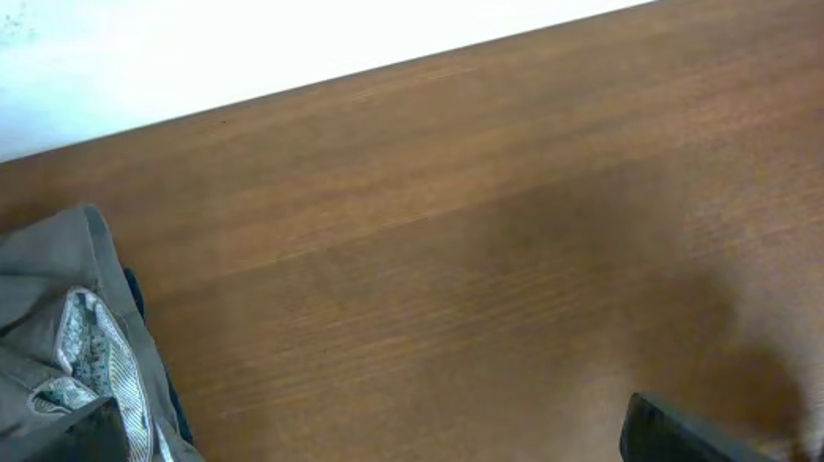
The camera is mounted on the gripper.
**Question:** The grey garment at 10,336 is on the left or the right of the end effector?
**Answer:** Left.

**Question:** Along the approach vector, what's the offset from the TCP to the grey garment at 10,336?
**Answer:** Roughly 17 centimetres.

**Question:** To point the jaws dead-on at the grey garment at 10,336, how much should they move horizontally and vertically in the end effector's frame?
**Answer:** Left 22 centimetres, then down 11 centimetres.

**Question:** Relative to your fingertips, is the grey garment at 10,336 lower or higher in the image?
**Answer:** Higher.

